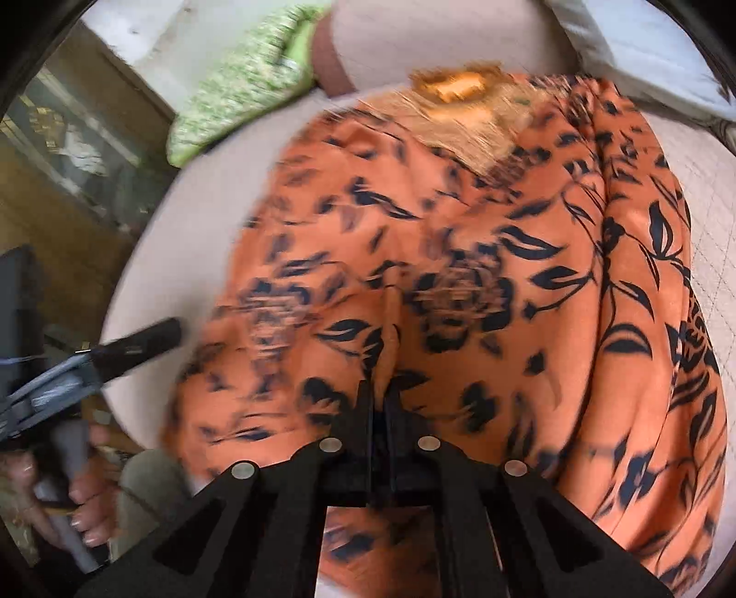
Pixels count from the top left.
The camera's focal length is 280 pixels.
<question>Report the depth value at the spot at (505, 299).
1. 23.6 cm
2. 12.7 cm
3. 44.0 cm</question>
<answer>2</answer>
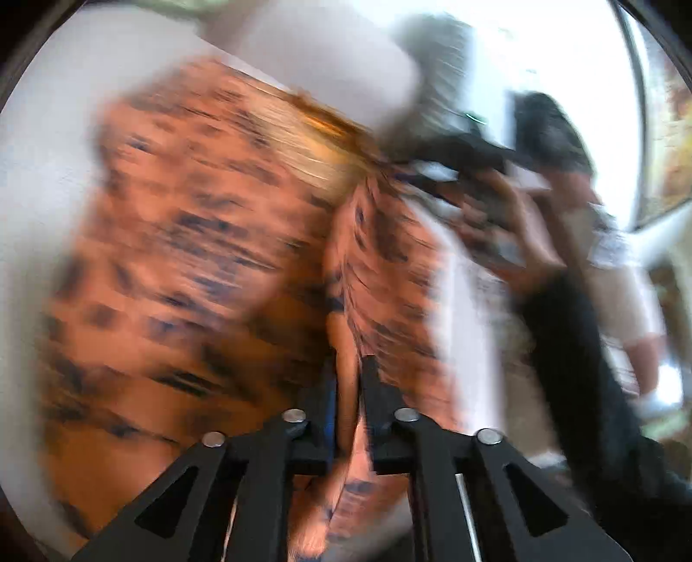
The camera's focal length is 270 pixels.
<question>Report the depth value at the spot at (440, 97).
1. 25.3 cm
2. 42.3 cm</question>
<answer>2</answer>
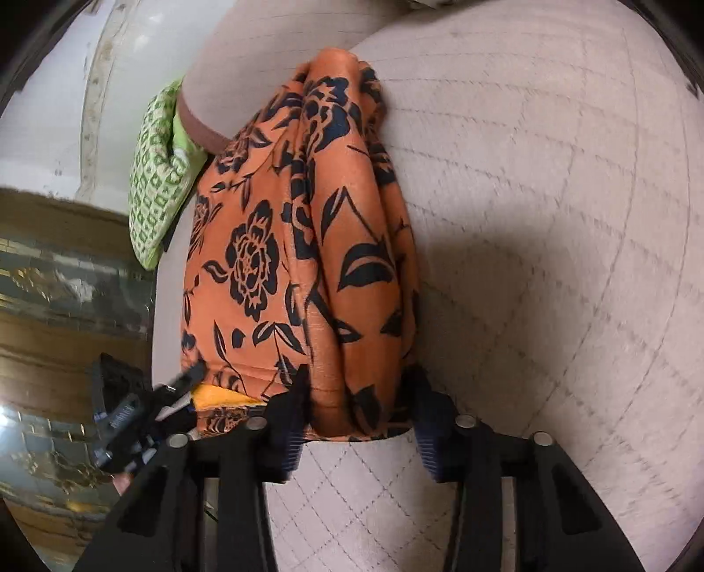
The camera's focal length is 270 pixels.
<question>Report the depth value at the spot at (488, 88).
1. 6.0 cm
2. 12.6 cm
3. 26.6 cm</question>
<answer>2</answer>
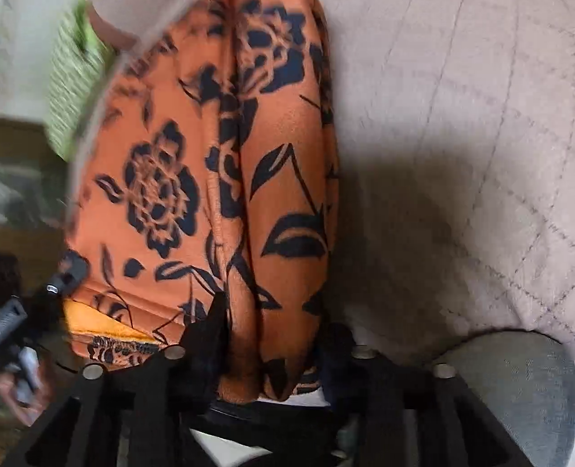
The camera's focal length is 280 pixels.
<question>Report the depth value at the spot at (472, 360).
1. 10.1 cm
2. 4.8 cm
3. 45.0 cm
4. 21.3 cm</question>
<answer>1</answer>
